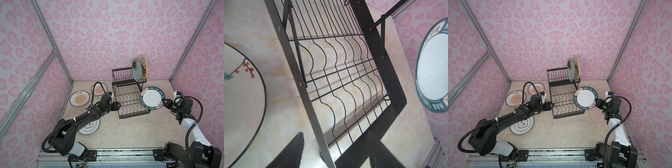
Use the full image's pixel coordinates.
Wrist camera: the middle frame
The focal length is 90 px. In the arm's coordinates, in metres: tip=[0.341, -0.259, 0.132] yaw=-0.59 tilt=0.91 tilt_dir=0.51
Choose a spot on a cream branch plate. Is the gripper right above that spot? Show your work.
Cream branch plate: pixel (233, 90)
Where the gripper would land: (303, 127)
Gap right in the picture ≈ -0.117 m
Gap up in the picture ≈ 0.058 m
Picture right, in the arm's axes = (cos(yaw), sin(yaw)) = (cos(-0.59), sin(-0.59)) = (0.831, -0.556)
Picture up, in the arm's axes = (-sin(yaw), cos(yaw)) = (0.556, 0.831)
Move = gap right · picture right + gap up · picture up = -0.117 · (0.831, -0.556) + 0.058 · (0.556, 0.831) = (-0.065, 0.113) m
New position = tip + move = (0.341, -0.259) + (-0.065, 0.113) = (0.276, -0.146) m
Distance to move = √((-0.065)² + 0.113²) = 0.130 m
Lined up (within 0.02 m)? 0.130 ≥ 0.02, so no
